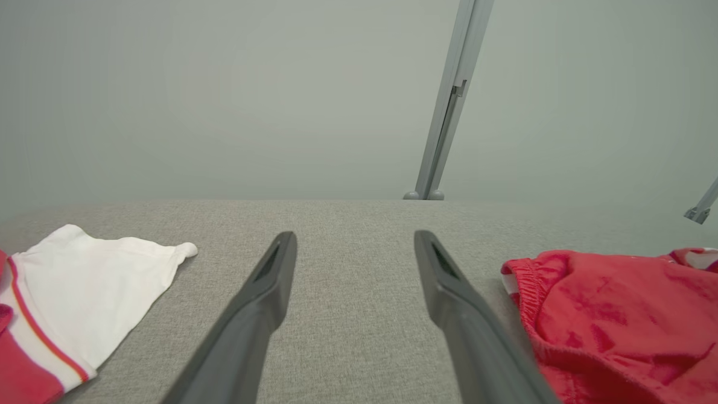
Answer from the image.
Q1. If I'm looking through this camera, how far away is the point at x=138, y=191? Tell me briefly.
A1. Roughly 61.7 centimeters from the viewpoint.

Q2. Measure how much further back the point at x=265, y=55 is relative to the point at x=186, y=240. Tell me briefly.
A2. Just about 26.0 centimeters.

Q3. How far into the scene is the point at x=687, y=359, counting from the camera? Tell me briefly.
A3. It's 15.7 centimeters away.

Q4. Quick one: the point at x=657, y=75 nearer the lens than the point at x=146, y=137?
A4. no

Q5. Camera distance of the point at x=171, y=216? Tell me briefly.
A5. 32.7 centimeters or so.

